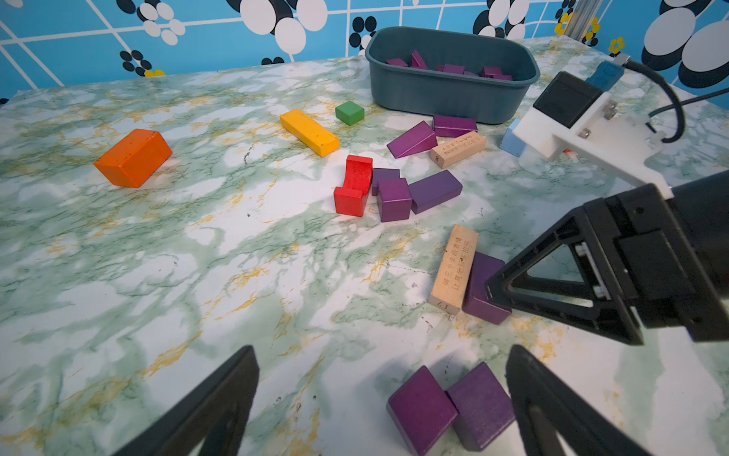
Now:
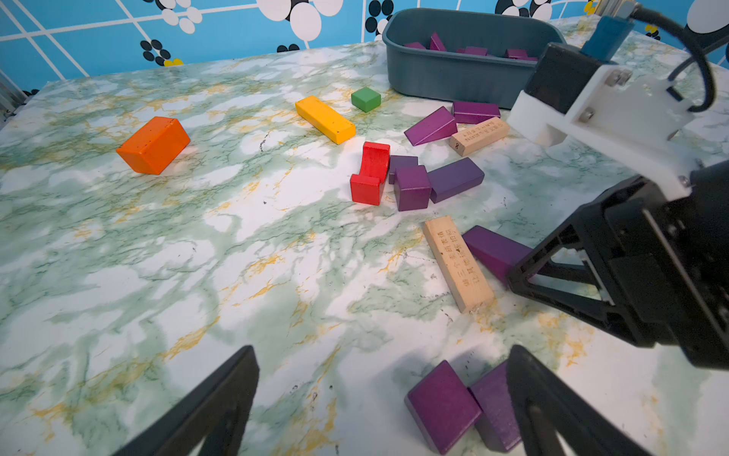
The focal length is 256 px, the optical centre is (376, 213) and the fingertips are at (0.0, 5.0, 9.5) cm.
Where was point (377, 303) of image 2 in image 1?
[360, 312]
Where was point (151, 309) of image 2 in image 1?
[130, 325]
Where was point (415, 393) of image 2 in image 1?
[395, 398]
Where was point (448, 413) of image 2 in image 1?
[427, 416]
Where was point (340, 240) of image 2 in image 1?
[324, 251]
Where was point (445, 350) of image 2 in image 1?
[426, 356]
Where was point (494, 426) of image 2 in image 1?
[469, 426]
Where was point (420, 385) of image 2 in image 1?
[400, 391]
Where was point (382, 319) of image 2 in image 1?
[365, 328]
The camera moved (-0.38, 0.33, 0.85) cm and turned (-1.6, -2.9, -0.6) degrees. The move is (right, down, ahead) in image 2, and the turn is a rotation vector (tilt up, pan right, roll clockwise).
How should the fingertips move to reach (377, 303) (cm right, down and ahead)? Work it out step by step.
Match in image 1: (360, 312)
Lens distortion: small
Without the rotation = (360, 312) rotated by (1.6, 2.9, 0.6) degrees = (372, 304)
Disparity in x = 372 - 377 = -5 px, too small to triangulate
Depth by eye ≈ 20.0 cm
Right of the camera ≈ 0.1 cm
Down from the camera ≈ 6.6 cm
From the fingertips = (right, down, depth) - fingertips = (0.1, 6.6, 20.0) - (0.0, 5.0, 9.5) = (0.1, 1.6, 10.5) cm
Is that point where the fingertips would close? no
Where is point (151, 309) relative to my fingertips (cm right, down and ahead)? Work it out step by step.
Match in image 1: (130, 325)
Lens distortion: small
Without the rotation = (130, 325) rotated by (1.6, 2.9, 0.6) degrees = (155, 309)
Disparity in x = 155 - 151 = 4 px, too small to triangulate
Depth by eye ≈ 19.7 cm
Right of the camera ≈ -17.5 cm
Down from the camera ≈ 6.9 cm
From the fingertips = (right, down, depth) - fingertips = (-17.5, 6.9, 19.7) - (0.0, 5.0, 9.5) = (-17.5, 1.9, 10.2) cm
Is that point where the fingertips would close? no
